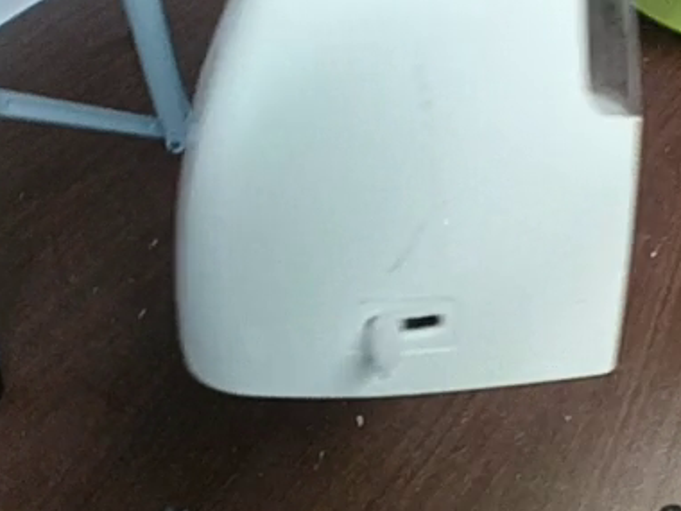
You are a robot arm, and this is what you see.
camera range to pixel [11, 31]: 52.9 cm
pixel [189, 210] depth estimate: 11.8 cm
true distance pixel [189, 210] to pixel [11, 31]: 55.8 cm
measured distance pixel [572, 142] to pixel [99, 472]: 25.6 cm
